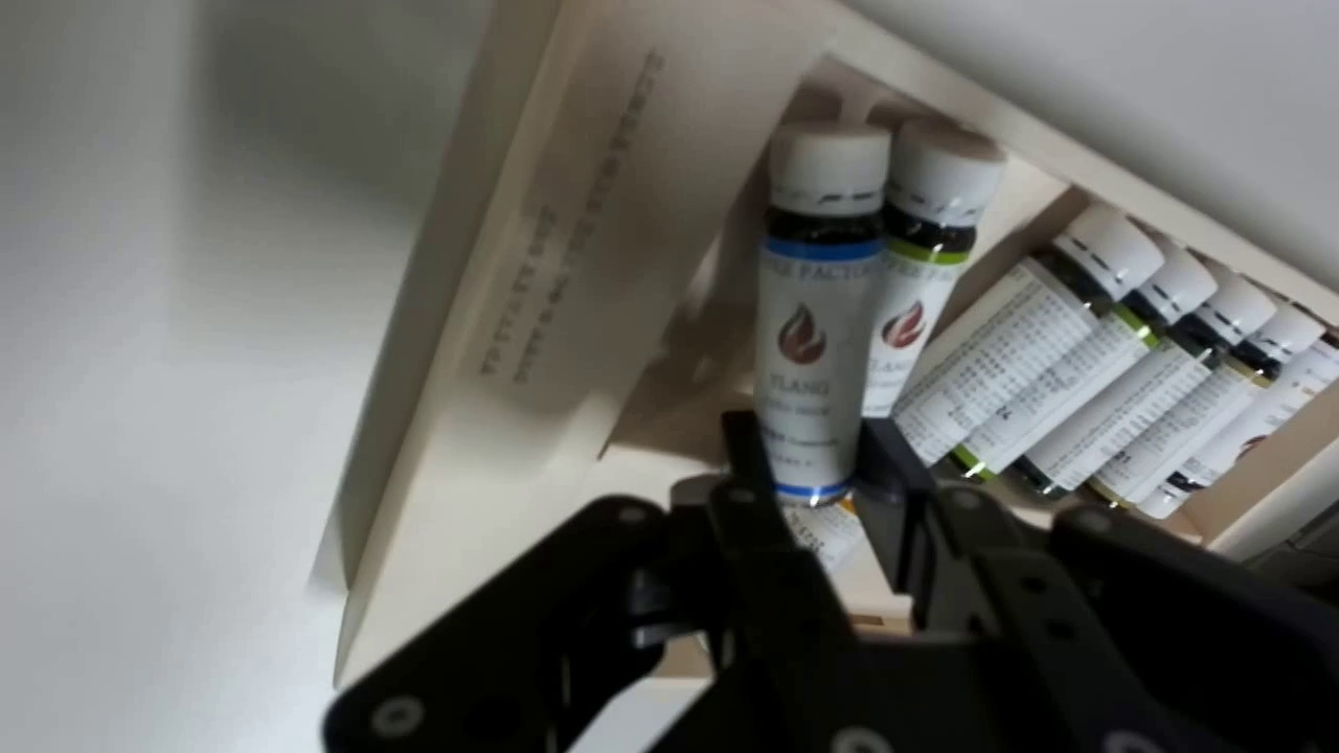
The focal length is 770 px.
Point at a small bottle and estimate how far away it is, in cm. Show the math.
Position in the image: (1034, 315)
Edges: (986, 291), (1049, 366)
Size in pixels = sqrt((1049 - 986)^2 + (366 - 291)^2) = 98 px
Actual size ≈ 2.4 cm
Depth = focal length * actual size / size in pixels = 770 * 2.4 / 98 = 18.9 cm
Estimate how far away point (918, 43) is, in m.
0.15
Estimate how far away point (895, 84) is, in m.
0.13
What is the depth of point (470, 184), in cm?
14.5
